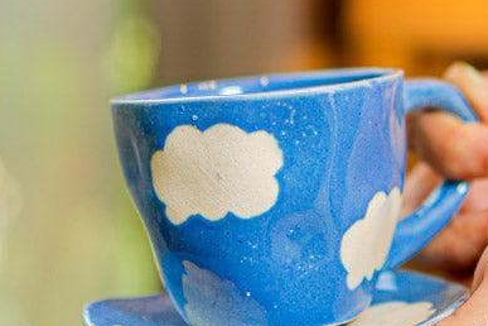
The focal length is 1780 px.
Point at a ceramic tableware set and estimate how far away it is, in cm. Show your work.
Location: (276, 220)
Opposite edges: (83, 315), (473, 118)
Apparent size = sqrt((473 - 83)^2 + (315 - 118)^2) = 437 px
Physical size ≈ 13.7 cm
Depth = focal length * physical size / apparent size = 1780 * 13.7 / 437 = 55.8 cm
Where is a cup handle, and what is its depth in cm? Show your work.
Location: (440, 193)
Opposite edges: (418, 252), (443, 82)
Apparent size = sqrt((443 - 418)^2 + (252 - 82)^2) = 172 px
Physical size ≈ 6.0 cm
Depth = focal length * physical size / apparent size = 1780 * 6.0 / 172 = 62.1 cm
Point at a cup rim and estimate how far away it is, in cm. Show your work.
Location: (260, 82)
Opposite edges: (109, 102), (401, 72)
Apparent size = sqrt((401 - 109)^2 + (102 - 72)^2) = 294 px
Physical size ≈ 10.0 cm
Depth = focal length * physical size / apparent size = 1780 * 10.0 / 294 = 60.5 cm
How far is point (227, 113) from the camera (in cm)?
53.5
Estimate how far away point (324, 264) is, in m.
0.563
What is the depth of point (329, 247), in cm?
56.3
